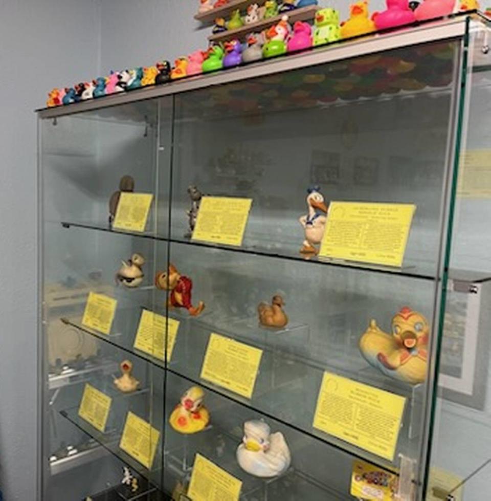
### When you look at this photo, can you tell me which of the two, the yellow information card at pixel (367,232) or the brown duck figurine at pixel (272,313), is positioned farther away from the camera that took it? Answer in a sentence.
Out of the yellow information card at pixel (367,232) and the brown duck figurine at pixel (272,313), the one further from the camera is the brown duck figurine.

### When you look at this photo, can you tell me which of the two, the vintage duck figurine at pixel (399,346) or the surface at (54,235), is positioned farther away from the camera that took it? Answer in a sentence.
Out of the vintage duck figurine at pixel (399,346) and the surface at (54,235), the one further from the camera is the surface at (54,235).

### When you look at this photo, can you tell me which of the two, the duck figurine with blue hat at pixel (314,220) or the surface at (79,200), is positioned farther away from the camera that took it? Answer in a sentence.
Out of the duck figurine with blue hat at pixel (314,220) and the surface at (79,200), the one further from the camera is the surface at (79,200).

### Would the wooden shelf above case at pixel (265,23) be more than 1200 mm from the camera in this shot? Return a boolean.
True

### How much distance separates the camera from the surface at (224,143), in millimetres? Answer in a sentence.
The surface at (224,143) appears at a camera distance of 2386 mm.

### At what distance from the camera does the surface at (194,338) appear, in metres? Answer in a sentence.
Relative to the camera, the surface at (194,338) sits at a depth of 2.377 m.

